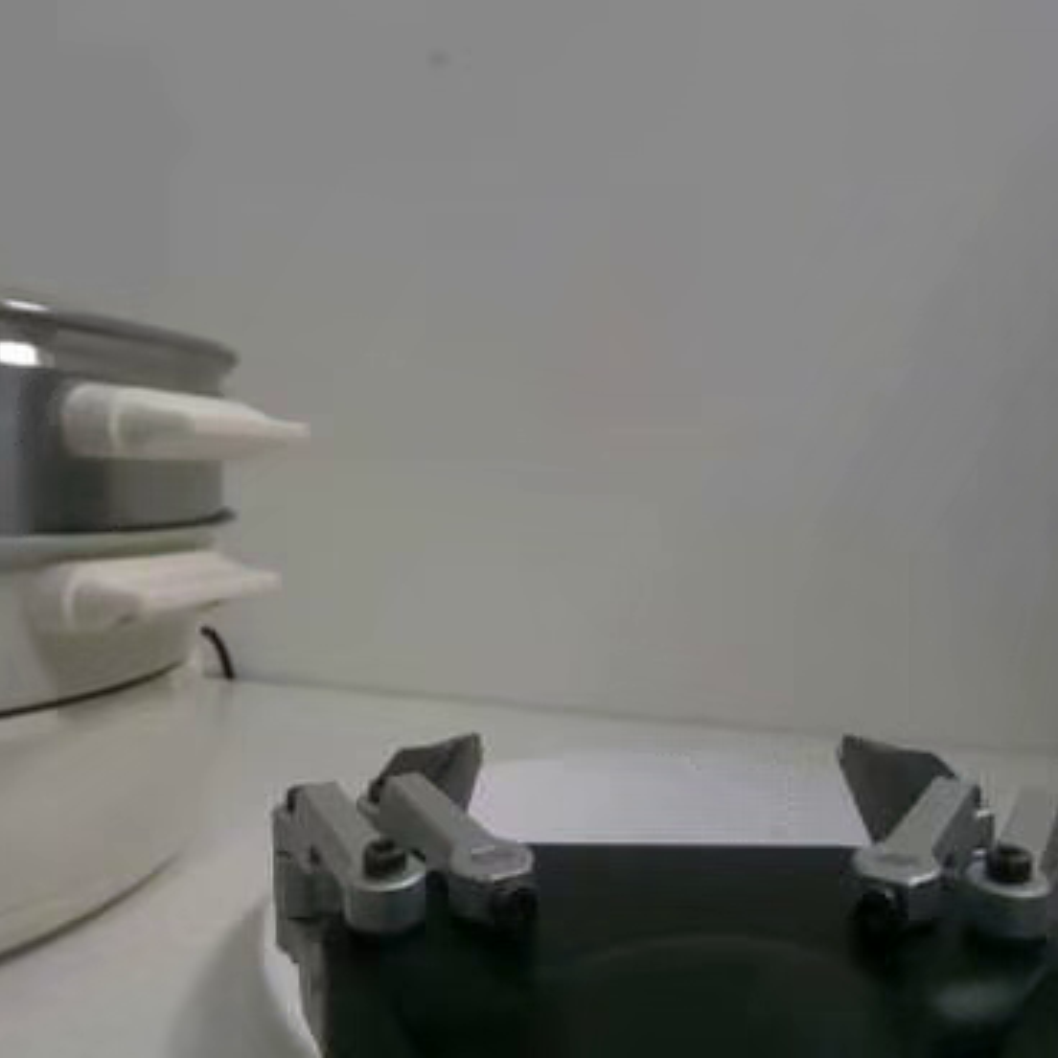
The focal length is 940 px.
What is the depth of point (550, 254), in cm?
66.9
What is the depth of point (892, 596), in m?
0.679
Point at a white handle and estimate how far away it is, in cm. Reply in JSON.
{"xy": [107, 593], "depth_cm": 30.3}
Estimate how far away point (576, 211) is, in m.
0.665
